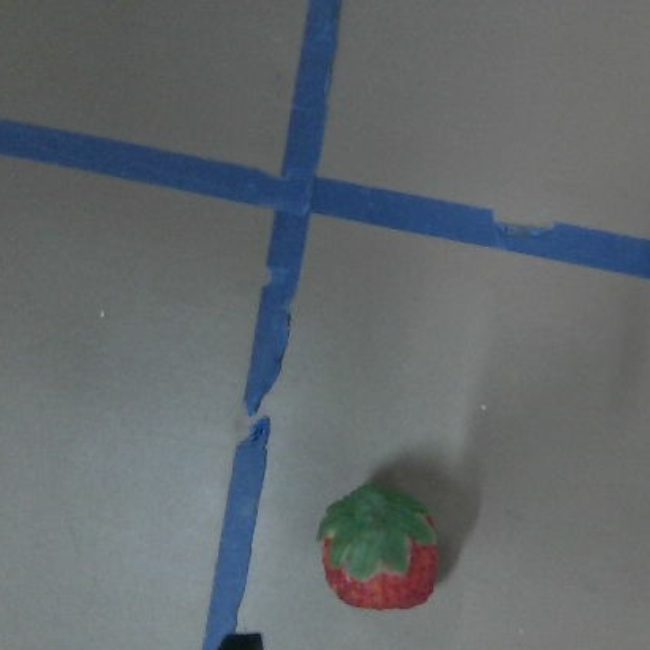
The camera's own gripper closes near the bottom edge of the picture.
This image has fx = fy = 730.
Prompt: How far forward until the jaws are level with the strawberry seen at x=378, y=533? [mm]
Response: roughly 26 millimeters

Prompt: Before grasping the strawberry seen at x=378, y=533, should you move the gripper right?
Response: nope

